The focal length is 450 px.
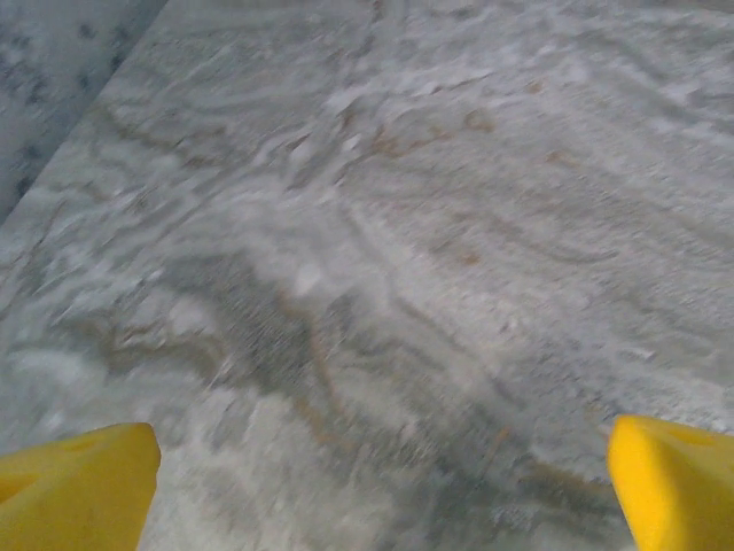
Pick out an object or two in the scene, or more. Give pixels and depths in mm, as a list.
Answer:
- tabletop (436, 230): 189 mm

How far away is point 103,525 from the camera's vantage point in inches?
3.04

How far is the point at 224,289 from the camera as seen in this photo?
0.194 m

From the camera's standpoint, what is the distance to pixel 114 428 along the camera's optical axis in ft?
0.281

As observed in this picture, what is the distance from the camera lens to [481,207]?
0.625 ft

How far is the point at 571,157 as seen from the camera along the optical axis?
0.637ft

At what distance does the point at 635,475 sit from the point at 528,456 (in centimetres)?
6.1

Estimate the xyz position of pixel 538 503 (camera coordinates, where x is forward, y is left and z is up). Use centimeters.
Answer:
(13.6, -5.1, -6.9)

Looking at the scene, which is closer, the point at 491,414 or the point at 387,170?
the point at 491,414

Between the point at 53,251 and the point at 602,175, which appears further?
the point at 53,251

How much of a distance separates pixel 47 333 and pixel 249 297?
9.7 cm

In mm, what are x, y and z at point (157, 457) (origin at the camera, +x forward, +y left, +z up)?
(96, 46, -39)

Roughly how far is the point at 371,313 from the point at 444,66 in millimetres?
144

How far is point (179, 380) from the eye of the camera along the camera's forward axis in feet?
0.584

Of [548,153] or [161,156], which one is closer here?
[548,153]

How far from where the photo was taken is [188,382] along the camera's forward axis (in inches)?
6.95

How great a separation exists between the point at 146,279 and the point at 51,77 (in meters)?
0.171

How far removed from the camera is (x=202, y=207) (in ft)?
0.723
